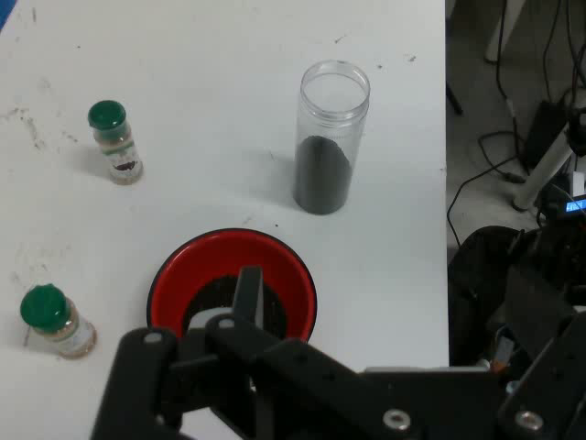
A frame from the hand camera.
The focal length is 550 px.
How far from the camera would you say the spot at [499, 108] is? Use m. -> It's roughly 1.392 meters from the lens.
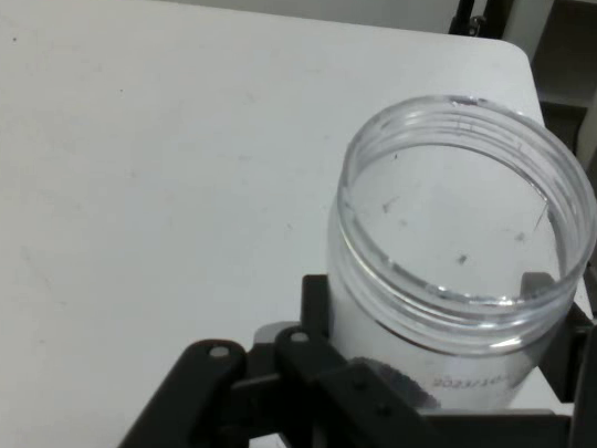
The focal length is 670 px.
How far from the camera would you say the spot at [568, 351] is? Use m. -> It's roughly 0.157 meters from the lens.
